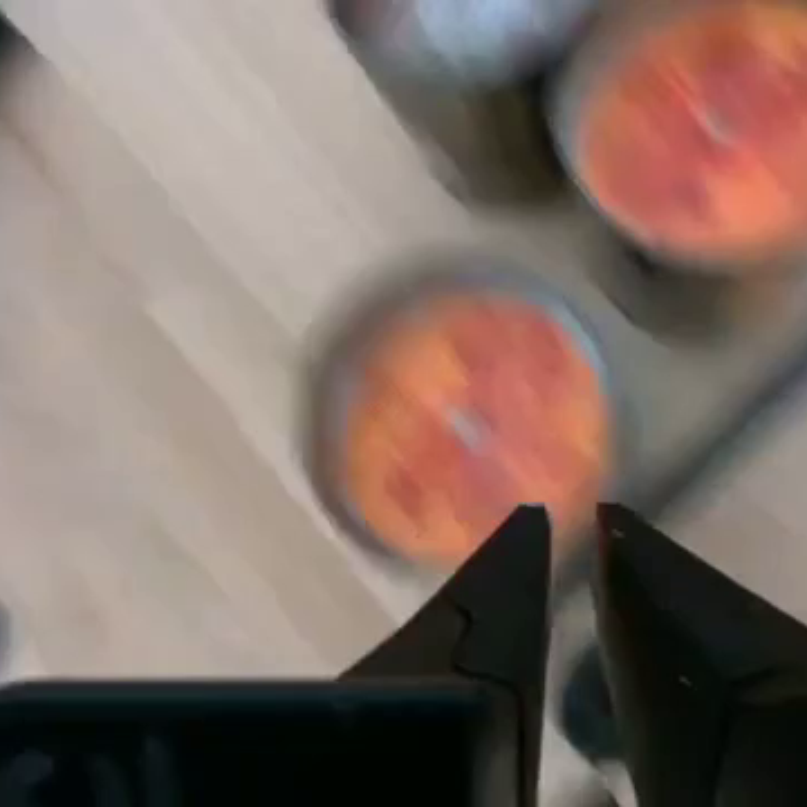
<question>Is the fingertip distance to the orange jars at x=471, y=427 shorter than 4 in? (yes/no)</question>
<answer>yes</answer>
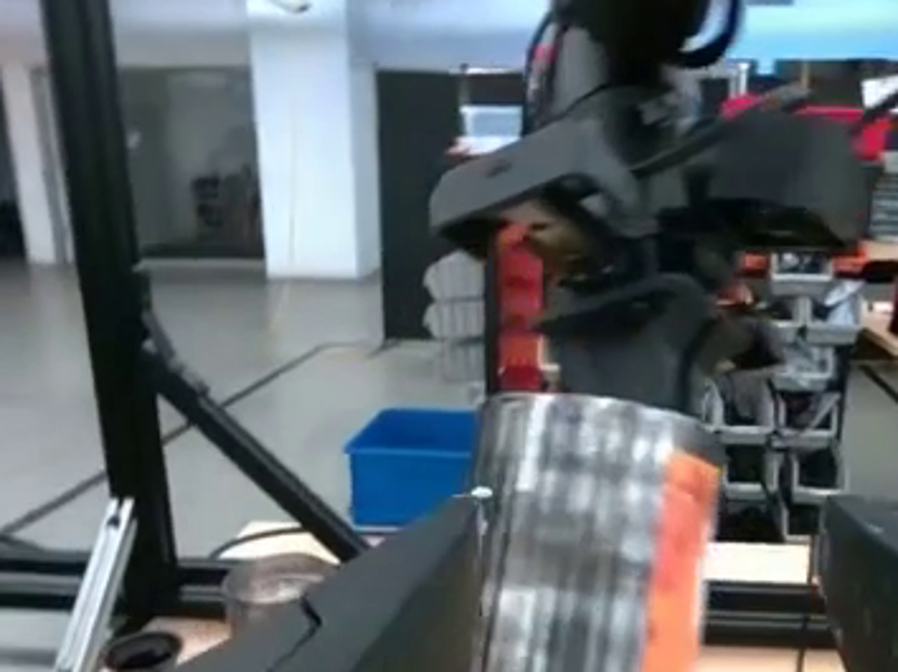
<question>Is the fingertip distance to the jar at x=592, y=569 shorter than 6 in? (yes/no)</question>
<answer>yes</answer>
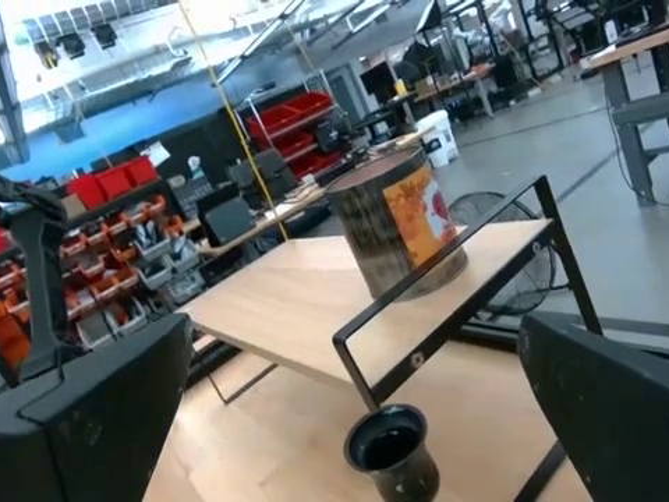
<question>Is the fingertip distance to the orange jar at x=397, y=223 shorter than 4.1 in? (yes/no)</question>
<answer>no</answer>
